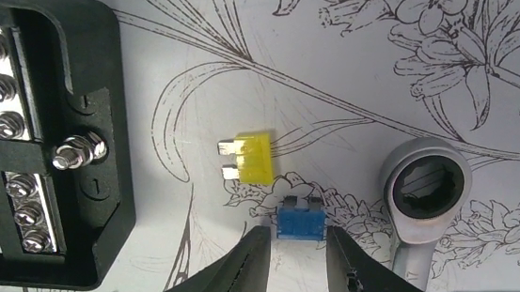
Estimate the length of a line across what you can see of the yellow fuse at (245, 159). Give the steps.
True size ≈ 1.8 cm
Endpoints: (243, 133), (248, 182)
Apparent size = sqrt((248 - 243)^2 + (182 - 133)^2) = 49 px
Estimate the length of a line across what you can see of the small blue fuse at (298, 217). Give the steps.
True size ≈ 1.8 cm
Endpoints: (278, 217), (326, 219)
Apparent size = sqrt((326 - 278)^2 + (219 - 217)^2) = 48 px
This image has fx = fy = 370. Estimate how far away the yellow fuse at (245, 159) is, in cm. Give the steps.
Distance = focal length * true size / apparent size = 370 * 1.8 / 49 = 13.6 cm
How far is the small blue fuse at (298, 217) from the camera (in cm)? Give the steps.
Distance = focal length * true size / apparent size = 370 * 1.8 / 48 = 13.9 cm
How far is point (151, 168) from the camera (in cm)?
13.5
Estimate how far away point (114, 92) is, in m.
0.113
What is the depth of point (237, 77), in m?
0.121
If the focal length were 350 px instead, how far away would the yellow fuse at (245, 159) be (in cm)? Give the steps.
Distance = focal length * true size / apparent size = 350 * 1.8 / 49 = 12.9 cm
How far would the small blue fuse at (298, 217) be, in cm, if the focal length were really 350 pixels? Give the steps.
Distance = focal length * true size / apparent size = 350 * 1.8 / 48 = 13.1 cm
